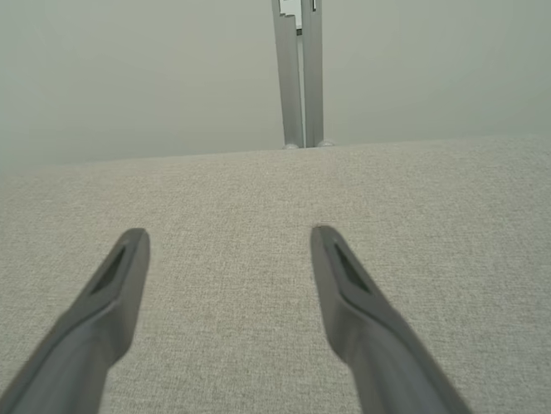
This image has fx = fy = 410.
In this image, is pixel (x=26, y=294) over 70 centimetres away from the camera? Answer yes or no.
no
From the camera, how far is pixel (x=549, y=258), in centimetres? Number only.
29.6
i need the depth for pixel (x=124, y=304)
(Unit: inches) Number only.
3.3
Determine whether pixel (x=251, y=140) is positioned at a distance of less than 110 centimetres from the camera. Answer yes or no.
yes
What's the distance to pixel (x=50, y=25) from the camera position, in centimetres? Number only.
68.8
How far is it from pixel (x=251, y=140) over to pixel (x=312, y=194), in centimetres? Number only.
43.3
